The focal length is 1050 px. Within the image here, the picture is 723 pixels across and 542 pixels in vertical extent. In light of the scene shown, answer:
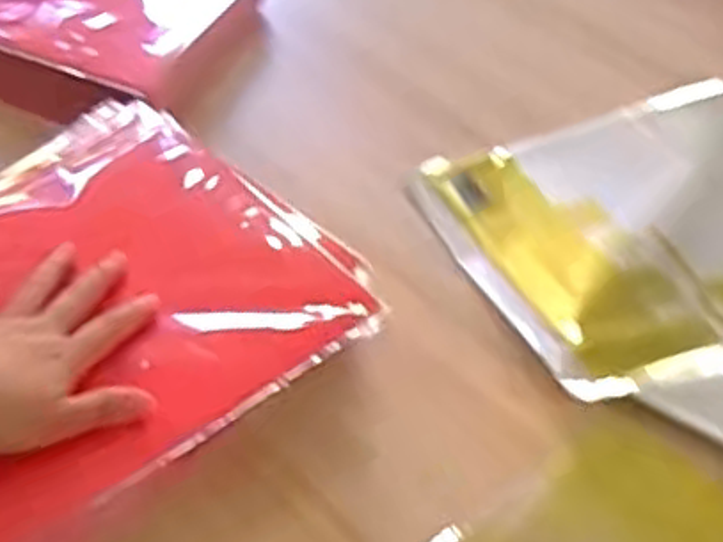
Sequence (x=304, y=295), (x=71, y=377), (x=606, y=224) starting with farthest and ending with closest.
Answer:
(x=606, y=224), (x=304, y=295), (x=71, y=377)

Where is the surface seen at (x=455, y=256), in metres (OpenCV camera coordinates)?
(0.060, -0.012, 0.731)

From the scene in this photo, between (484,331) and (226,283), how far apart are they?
0.166m

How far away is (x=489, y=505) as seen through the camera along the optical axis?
0.610 m

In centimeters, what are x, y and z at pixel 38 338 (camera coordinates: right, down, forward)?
(-16.9, 3.5, 53.5)

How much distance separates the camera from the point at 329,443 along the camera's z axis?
0.607 m

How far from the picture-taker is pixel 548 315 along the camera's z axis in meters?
0.697

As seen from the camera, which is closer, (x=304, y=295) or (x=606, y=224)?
(x=304, y=295)

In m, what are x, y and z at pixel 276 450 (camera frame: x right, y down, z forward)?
(-0.050, 0.098, 0.598)

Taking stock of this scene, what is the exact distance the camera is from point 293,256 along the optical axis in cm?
64.4

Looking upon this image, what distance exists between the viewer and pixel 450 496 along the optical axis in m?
0.607

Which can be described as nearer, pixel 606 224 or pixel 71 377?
pixel 71 377

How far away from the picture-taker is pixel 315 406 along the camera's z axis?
61.4cm

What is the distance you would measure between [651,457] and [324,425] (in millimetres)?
184

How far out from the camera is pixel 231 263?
641 mm

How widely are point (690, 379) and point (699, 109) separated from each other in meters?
0.261

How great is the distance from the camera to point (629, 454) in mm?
640

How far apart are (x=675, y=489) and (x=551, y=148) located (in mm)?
277

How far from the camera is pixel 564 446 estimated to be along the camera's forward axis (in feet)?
2.099

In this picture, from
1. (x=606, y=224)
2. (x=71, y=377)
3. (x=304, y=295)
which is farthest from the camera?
(x=606, y=224)

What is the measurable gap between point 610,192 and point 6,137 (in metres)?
0.460

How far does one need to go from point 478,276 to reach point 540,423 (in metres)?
0.113
